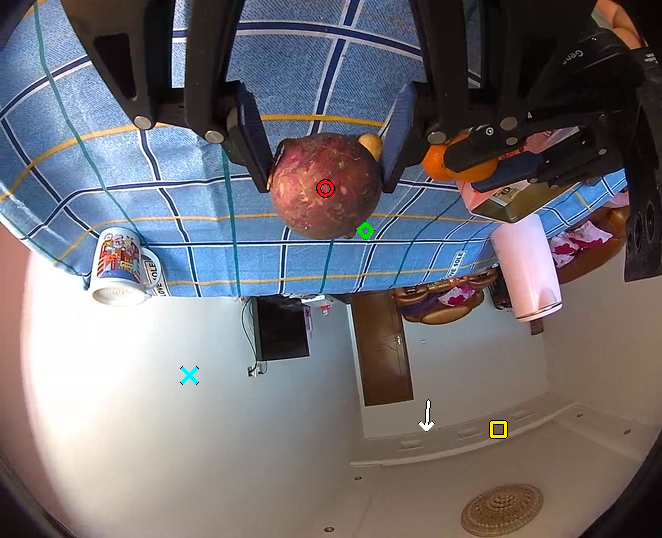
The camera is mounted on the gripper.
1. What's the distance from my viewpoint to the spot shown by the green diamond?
16.0 inches.
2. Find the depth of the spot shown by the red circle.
3.7 inches.
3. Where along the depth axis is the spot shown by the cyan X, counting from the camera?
43.4 inches.
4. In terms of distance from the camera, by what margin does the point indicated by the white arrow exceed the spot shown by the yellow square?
36.0 inches.
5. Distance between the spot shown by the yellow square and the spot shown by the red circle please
174.9 inches.
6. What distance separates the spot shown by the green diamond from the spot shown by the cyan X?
49.9 inches.
